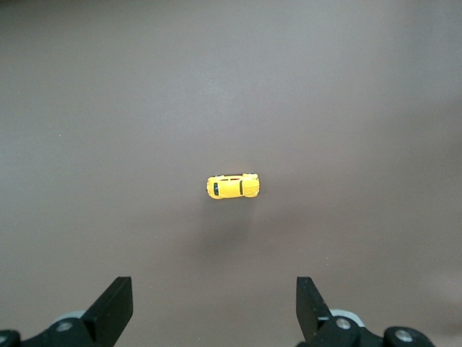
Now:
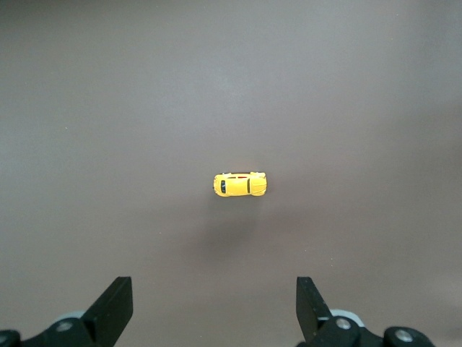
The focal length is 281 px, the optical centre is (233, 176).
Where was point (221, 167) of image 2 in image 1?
[215, 169]
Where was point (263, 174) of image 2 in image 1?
[256, 175]
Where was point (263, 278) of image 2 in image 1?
[260, 279]
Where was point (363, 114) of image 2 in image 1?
[354, 113]
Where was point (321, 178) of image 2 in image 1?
[314, 178]
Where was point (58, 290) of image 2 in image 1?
[57, 296]
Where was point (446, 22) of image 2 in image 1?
[433, 19]
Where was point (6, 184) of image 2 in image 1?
[3, 193]
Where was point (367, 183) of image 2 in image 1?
[361, 181]
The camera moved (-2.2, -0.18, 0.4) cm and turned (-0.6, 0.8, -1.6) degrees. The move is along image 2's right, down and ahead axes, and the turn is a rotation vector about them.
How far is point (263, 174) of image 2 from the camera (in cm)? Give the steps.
Same point in image 1: (256, 175)
Lens distortion: small
With the camera's turn undone = (256, 175) rotated by (0.6, -0.8, 1.6) degrees = (252, 173)
Disparity in x = 252 - 263 = -11 px
Pixels from centre = 252 - 233 = 19 px
Depth = (focal length × move right - pixels from centre × move ahead) / disparity = (281 × (-2.2) - 19 × 0.4) / (-11) = (-618.2 - 7.6) / (-11) = -625.8 / (-11) = 56.9 cm
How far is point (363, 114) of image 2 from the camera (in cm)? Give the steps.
Same point in image 1: (354, 113)
Lens distortion: small
With the camera's turn undone = (354, 113) rotated by (0.6, -0.8, 1.6) degrees = (351, 114)
Disparity in x = 351 - 363 = -12 px
Pixels from centre = 351 - 233 = 118 px
Depth = (focal length × move right - pixels from centre × move ahead) / disparity = (281 × (-2.2) - 118 × 0.4) / (-12) = (-618.2 - 47.2) / (-12) = -665.4 / (-12) = 55.4 cm
